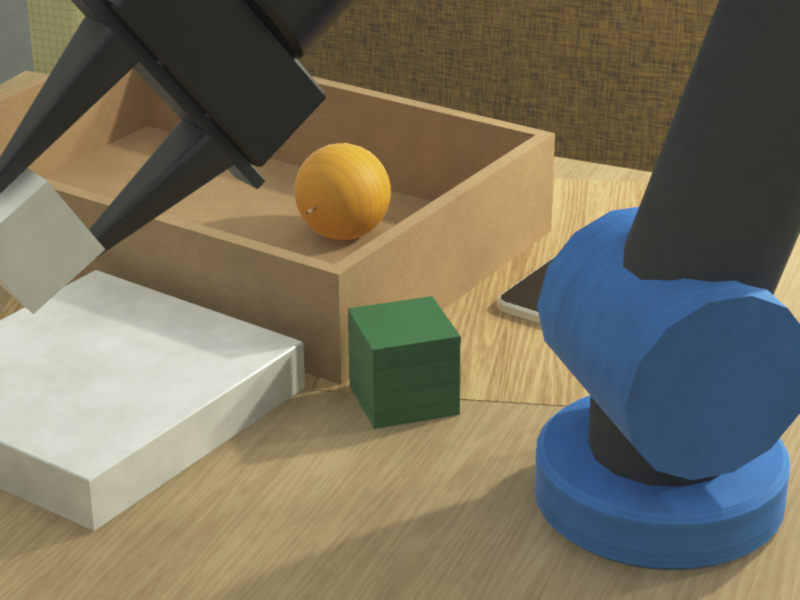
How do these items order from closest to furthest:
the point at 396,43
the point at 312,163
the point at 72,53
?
the point at 72,53 → the point at 312,163 → the point at 396,43

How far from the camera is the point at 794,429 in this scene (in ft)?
3.37

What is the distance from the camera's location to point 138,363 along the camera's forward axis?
3.382ft

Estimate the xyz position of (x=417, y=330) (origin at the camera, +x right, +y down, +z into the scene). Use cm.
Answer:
(1.0, 1.8, 102.3)

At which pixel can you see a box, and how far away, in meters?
(127, 393), 1.000 meters

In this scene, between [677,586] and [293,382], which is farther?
[293,382]

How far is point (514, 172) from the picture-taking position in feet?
3.91

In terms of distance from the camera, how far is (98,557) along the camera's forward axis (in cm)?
91.8

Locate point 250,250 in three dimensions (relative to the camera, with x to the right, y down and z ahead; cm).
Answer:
(-9.1, -3.0, 107.1)

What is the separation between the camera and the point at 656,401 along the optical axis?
858 millimetres

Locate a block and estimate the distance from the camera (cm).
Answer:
(404, 361), 101.3 cm

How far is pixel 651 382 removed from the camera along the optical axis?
2.796 feet

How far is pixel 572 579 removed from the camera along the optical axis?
35.39 inches

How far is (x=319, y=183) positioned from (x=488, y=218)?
121 millimetres

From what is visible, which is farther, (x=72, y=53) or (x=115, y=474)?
(x=115, y=474)

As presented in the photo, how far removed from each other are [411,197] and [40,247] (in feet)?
1.90

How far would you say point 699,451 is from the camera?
88.1 centimetres

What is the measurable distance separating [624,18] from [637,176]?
0.919 feet

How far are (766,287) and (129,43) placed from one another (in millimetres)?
336
